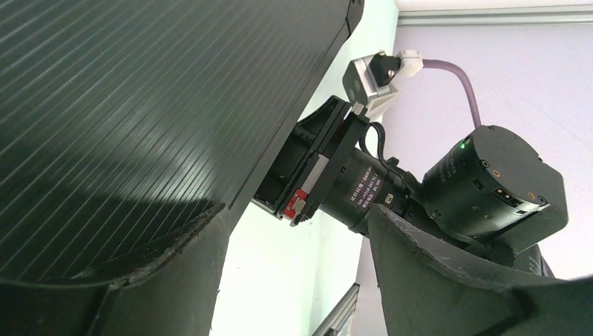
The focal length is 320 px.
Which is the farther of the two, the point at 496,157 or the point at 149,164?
the point at 496,157

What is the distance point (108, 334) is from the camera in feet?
0.195

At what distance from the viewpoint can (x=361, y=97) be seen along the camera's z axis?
26.5 cm

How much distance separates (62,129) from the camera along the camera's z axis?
86 millimetres

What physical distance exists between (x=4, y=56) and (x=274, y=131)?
0.117 meters

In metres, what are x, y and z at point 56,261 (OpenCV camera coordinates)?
(-0.068, 0.026, 0.089)

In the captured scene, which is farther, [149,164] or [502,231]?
[502,231]

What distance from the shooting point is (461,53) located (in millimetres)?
751

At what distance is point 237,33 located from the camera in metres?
0.139

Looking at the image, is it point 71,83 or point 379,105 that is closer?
point 71,83

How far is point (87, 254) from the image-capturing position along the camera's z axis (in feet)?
0.316

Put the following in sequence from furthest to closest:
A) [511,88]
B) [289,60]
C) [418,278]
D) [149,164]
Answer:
1. [511,88]
2. [289,60]
3. [149,164]
4. [418,278]

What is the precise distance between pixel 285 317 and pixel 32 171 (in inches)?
18.44

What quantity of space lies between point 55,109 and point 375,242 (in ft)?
0.385

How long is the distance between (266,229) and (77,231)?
29.9 cm

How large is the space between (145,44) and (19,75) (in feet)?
0.118

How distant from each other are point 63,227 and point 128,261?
0.95 inches

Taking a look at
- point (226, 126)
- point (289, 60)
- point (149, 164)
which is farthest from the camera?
point (289, 60)

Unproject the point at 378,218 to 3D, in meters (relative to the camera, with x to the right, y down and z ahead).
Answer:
(0.033, 0.021, 0.128)

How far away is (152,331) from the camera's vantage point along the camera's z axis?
0.074 metres

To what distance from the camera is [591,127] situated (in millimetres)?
650

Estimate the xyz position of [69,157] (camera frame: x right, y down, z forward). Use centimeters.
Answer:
(-6.3, -0.3, 8.8)

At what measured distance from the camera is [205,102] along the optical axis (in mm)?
128
